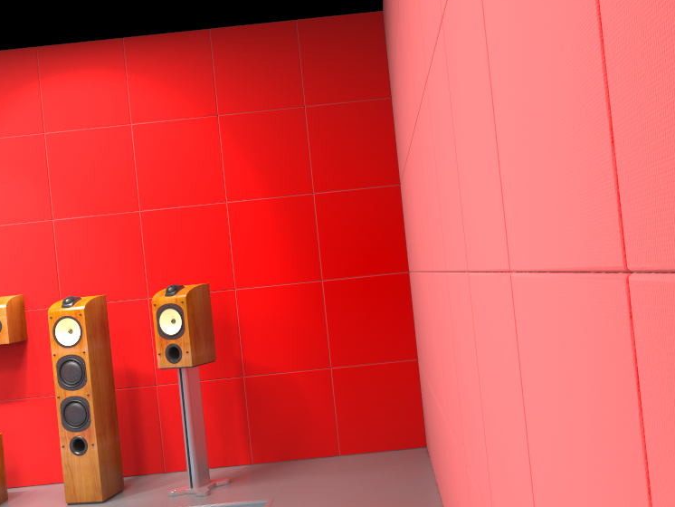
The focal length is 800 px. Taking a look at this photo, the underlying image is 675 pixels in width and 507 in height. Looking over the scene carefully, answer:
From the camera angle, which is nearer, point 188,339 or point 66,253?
point 188,339

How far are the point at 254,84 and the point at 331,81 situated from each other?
1.45 feet

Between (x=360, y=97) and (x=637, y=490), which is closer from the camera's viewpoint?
(x=637, y=490)

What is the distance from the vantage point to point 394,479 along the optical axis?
3.91 meters

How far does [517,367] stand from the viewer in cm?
108

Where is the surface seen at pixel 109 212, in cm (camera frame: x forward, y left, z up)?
(465, 130, 23)

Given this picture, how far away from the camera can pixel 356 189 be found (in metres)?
4.58

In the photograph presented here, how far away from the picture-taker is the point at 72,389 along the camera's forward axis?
13.5 feet

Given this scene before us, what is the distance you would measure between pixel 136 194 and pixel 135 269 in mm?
429

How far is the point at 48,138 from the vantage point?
4.67 metres

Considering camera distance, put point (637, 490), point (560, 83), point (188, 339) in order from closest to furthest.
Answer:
point (637, 490) → point (560, 83) → point (188, 339)

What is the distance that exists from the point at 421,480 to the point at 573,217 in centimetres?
335

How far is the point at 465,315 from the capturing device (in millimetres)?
1688

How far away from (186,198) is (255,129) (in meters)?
0.56

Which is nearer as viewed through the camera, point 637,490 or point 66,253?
point 637,490

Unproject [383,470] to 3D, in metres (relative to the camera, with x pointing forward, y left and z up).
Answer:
(4.11, -0.24, -1.11)

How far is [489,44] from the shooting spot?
1049 mm

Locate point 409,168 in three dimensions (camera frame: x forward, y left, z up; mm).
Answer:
(3393, -305, 358)

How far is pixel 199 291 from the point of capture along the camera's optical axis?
415 cm

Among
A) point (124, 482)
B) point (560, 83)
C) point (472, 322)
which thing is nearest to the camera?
point (560, 83)

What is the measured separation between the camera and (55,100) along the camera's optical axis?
4676 mm

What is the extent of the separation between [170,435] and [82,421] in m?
0.64

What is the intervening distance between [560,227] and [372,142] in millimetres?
3880
